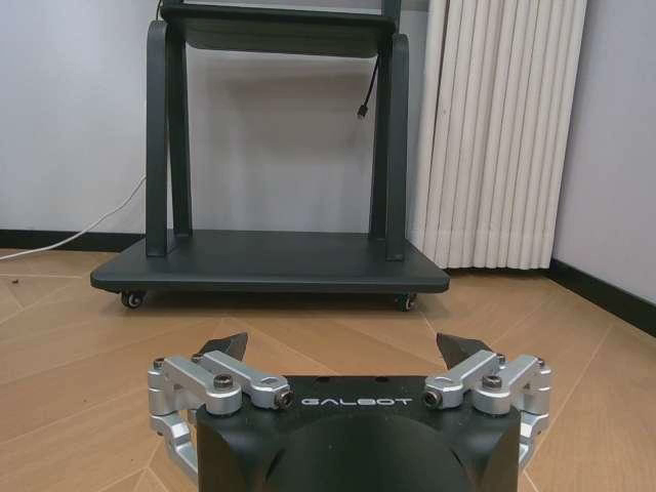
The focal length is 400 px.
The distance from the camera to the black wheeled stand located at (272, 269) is 0.81 metres.
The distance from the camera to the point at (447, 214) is 1.03 metres.
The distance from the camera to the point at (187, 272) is 0.78 metres.
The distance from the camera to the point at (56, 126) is 1.11 metres.
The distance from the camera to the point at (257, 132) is 1.13 metres.
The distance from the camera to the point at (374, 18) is 0.80 metres.
